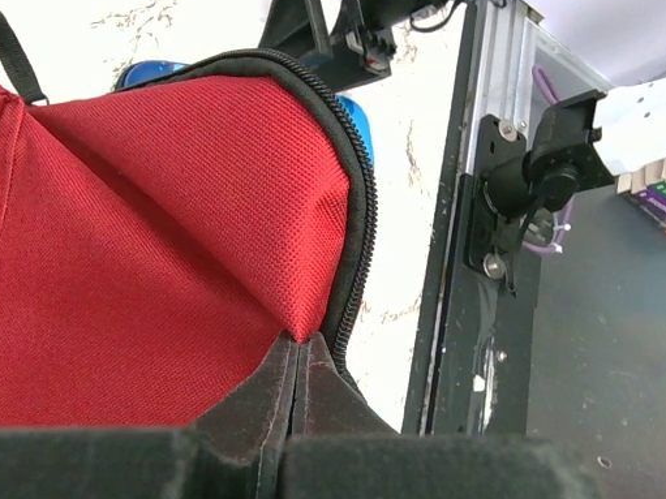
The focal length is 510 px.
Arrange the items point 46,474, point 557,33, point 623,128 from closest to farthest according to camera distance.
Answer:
point 46,474, point 623,128, point 557,33

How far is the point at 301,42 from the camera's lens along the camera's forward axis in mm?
385

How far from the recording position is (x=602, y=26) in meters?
0.721

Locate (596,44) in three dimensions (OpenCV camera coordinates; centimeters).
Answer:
(37.5, -29.1, 74.5)

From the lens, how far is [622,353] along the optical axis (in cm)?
65.2

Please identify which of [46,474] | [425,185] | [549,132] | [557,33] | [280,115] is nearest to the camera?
[46,474]

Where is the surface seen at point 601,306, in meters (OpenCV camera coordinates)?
(0.344, 0.074, 0.653)

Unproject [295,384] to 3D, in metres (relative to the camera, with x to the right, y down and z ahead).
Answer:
(-0.008, 0.027, 0.101)

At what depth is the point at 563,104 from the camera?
499 millimetres

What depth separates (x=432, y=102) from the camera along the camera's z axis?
0.589 m

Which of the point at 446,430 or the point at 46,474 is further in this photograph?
the point at 446,430

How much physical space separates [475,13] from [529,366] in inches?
17.65

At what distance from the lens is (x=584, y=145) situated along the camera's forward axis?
46.0 cm

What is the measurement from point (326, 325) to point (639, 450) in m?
0.653

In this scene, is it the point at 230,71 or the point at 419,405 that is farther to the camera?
the point at 419,405

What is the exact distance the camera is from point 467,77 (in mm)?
632

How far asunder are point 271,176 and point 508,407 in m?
0.464

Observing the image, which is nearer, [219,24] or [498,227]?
[219,24]

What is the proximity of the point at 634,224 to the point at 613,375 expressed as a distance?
23.3 centimetres

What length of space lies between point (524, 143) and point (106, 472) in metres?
0.677

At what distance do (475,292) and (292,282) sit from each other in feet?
1.419

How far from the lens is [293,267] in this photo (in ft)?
0.489

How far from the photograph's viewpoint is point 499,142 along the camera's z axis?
0.620 meters
